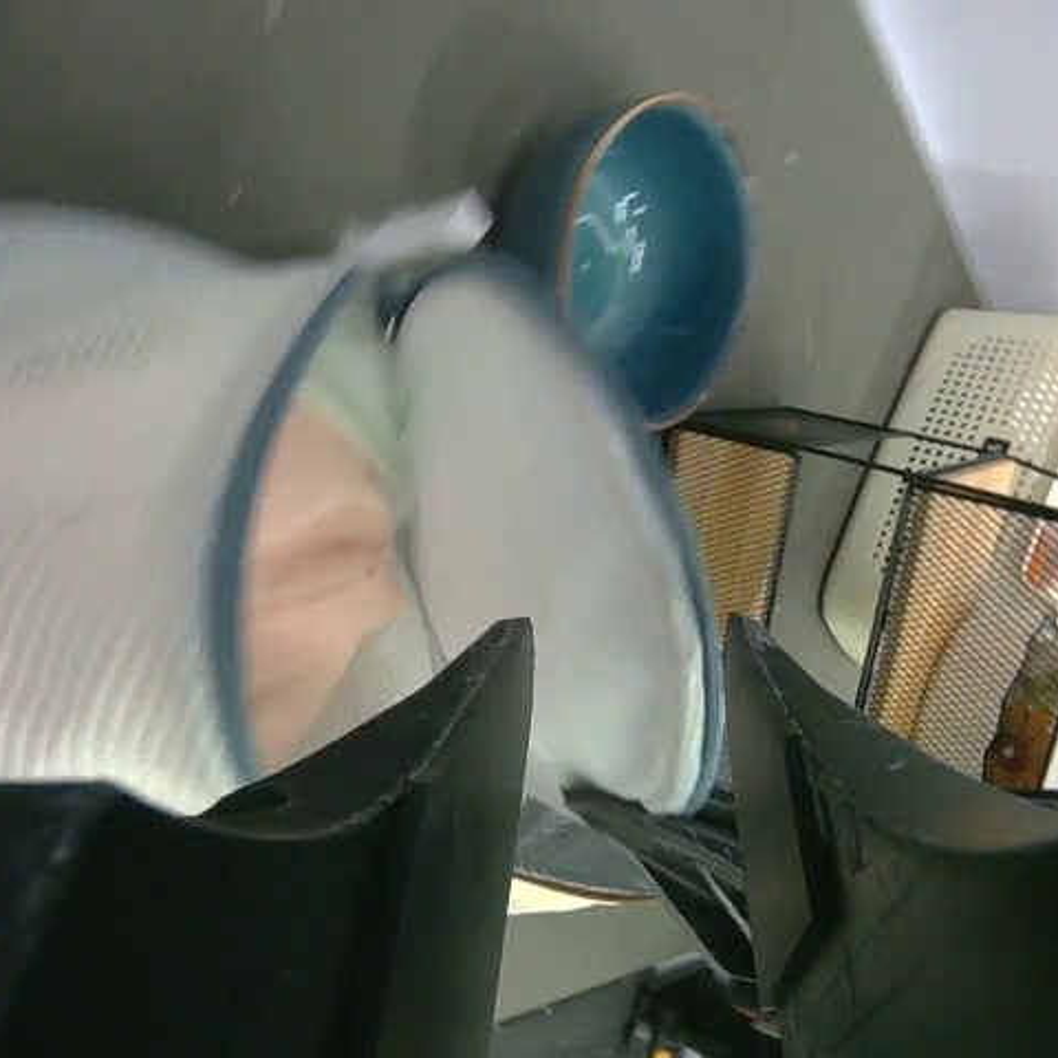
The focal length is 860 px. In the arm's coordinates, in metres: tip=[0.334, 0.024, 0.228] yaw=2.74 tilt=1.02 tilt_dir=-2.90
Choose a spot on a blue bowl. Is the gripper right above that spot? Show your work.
Blue bowl: pixel (642, 243)
Going straight down, the gripper lands at: (105, 461)
Offset right in the image ~ 0.250 m
Offset up in the image ~ 0.061 m
Image right, in the arm's axes = (cos(yaw), sin(yaw)) = (cos(2.74), sin(2.74)) = (-0.920, 0.391)
Image up, in the arm's axes = (-sin(yaw), cos(yaw)) = (-0.391, -0.920)
Move = offset right * image right + offset up * image up = 0.250 * (-0.920, 0.391) + 0.061 * (-0.391, -0.920) = (-0.254, 0.042) m
Target = tip + move = (0.334, 0.024) + (-0.254, 0.042) = (0.080, 0.066) m
Length of the move = sqrt((-0.254)**2 + 0.042**2) = 0.257 m
Lined up (within 0.02 m)? 0.257 >= 0.02, so no
